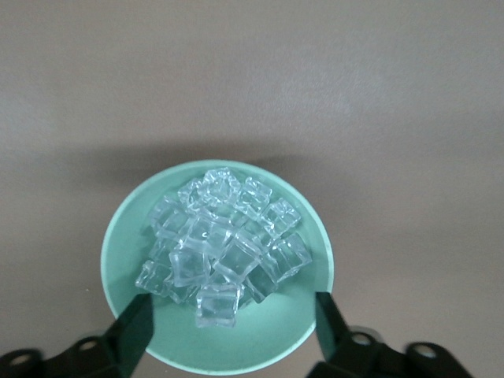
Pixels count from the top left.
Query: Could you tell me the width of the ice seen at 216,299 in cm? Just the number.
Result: 2.6
